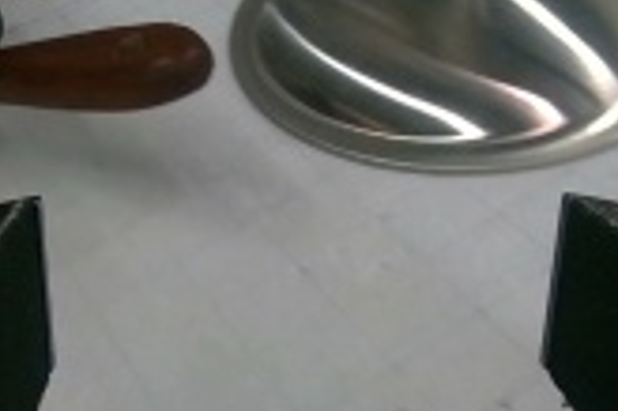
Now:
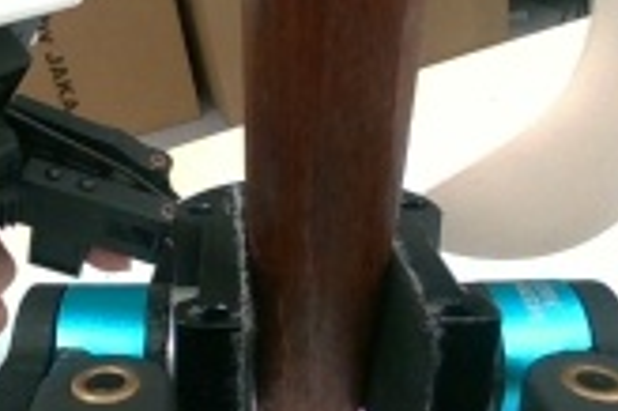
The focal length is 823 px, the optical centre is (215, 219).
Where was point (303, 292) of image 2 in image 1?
moved
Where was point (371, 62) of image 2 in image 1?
moved
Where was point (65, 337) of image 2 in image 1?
moved
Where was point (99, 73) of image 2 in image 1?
out of view
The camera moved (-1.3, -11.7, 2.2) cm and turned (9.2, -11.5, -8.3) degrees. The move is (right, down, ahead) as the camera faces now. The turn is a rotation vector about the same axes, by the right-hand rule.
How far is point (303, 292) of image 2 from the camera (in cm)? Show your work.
Same point in image 1: it moved, so can't triangulate
Estimated depth ~ 8.8 cm
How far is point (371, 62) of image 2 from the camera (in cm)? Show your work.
Same point in image 1: it moved, so can't triangulate
Estimated depth ~ 7.5 cm
